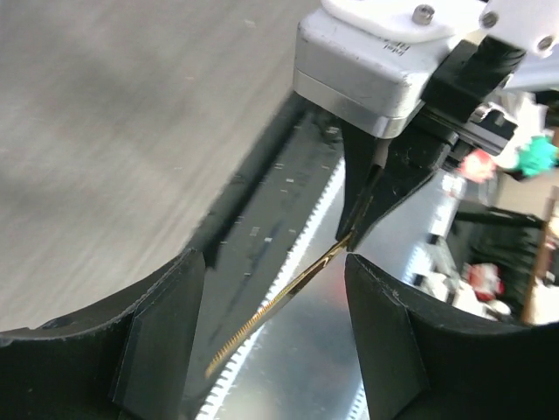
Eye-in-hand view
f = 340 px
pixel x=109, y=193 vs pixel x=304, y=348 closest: pixel x=109, y=193
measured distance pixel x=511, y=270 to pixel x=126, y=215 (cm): 336
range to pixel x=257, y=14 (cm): 40
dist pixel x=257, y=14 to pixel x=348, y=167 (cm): 29
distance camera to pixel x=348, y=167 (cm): 20
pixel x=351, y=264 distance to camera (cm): 13
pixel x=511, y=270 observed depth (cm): 289
